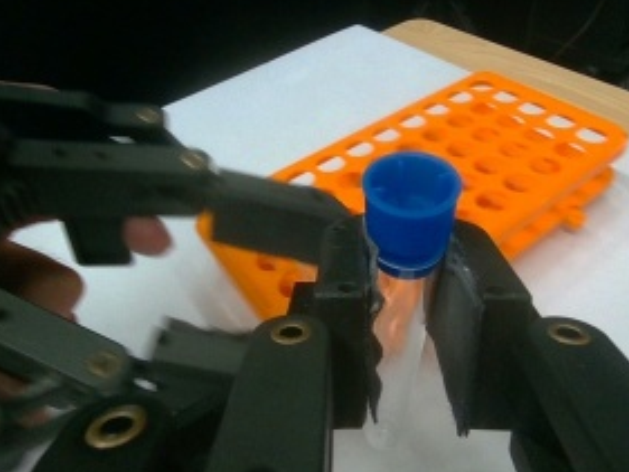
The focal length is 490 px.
### Determine whether pixel 90,12 is located at a distance greater than 200 cm from the camera. (yes/no)
No.

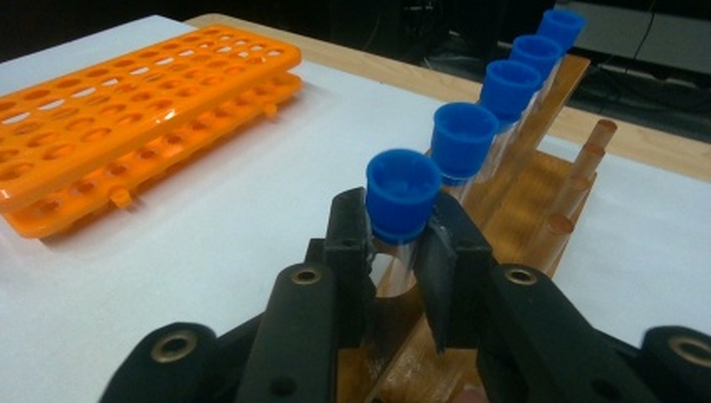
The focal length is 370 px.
### Determine whether pixel 193,145 is located at a distance greater than 50 cm from the camera. (yes/no)
No.

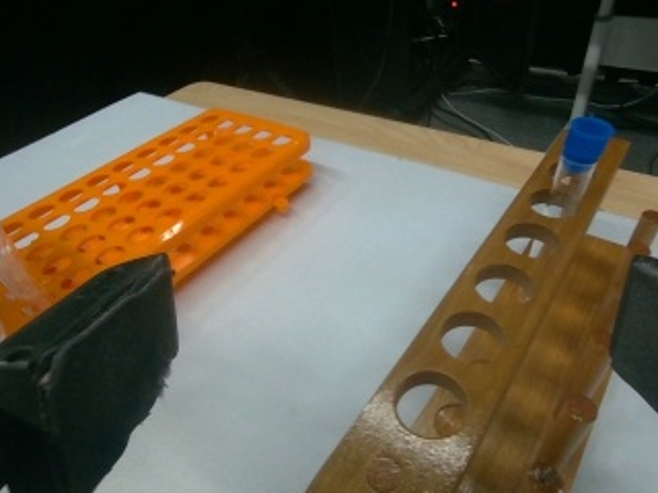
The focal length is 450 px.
### Determine whether pixel 350,181 is located at a distance greater than 20 cm from the camera. (yes/no)
Yes.

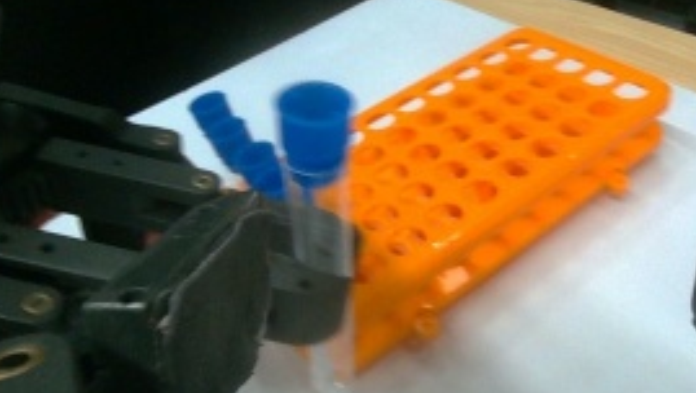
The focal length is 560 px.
### Determine whether pixel 47,164 is located at a distance greater than 25 cm from the camera. (yes/no)
No.

